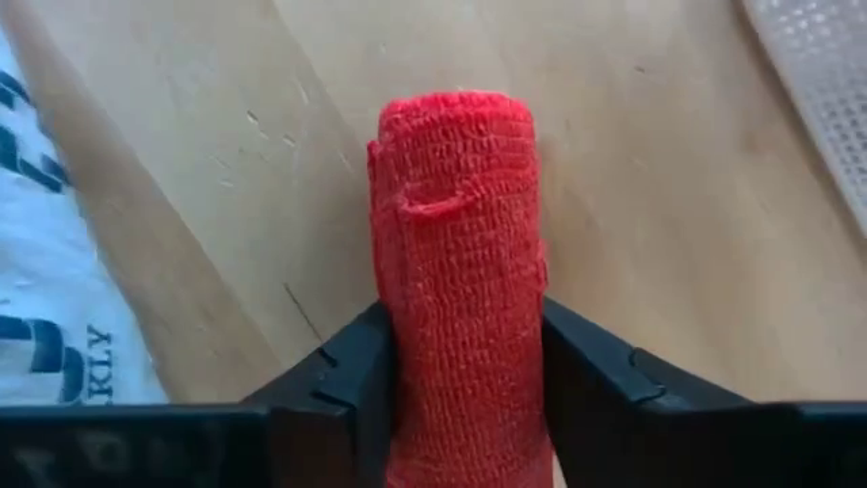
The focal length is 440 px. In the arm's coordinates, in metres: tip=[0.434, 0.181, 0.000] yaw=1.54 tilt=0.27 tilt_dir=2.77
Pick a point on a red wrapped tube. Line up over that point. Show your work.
Red wrapped tube: pixel (459, 258)
Spot straight below the gripper: (474, 319)
Gap right in the image: about -0.009 m
Gap up in the image: about 0.019 m
Image right, in the arm's axes = (cos(yaw), sin(yaw)) = (cos(1.54), sin(1.54)) = (0.031, 1.000)
Image up, in the arm's axes = (-sin(yaw), cos(yaw)) = (-1.000, 0.031)
Move = gap right * image right + gap up * image up = -0.009 * (0.031, 1.000) + 0.019 * (-1.000, 0.031) = (-0.019, -0.008) m
Target = tip + move = (0.434, 0.181) + (-0.019, -0.008) = (0.415, 0.173) m
Length of the move = sqrt((-0.019)^2 + (-0.008)^2) = 0.021 m
Already lined up (within 0.02 m)? 0.021 >= 0.02, so no
